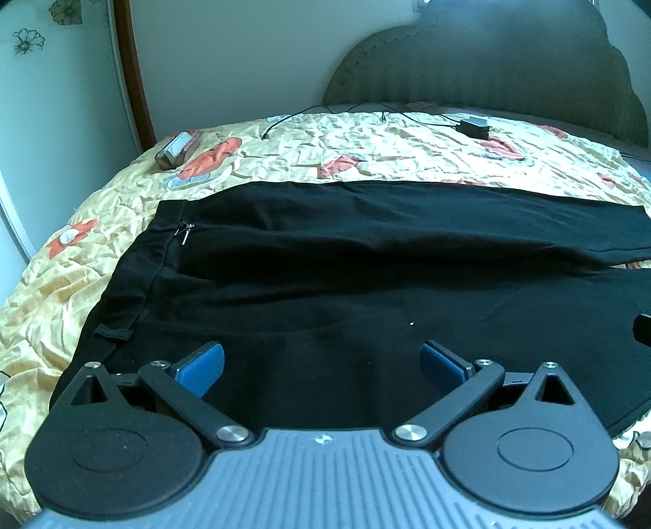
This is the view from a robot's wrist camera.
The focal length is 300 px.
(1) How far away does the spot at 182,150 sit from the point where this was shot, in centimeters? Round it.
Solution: about 52 cm
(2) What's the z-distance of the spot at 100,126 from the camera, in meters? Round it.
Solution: about 0.78 m
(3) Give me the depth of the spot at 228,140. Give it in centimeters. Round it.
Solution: about 59 cm
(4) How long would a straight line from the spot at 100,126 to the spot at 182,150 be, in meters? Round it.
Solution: about 0.65 m
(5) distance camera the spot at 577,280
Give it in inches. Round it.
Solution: about 9 in
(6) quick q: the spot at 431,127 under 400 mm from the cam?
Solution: no
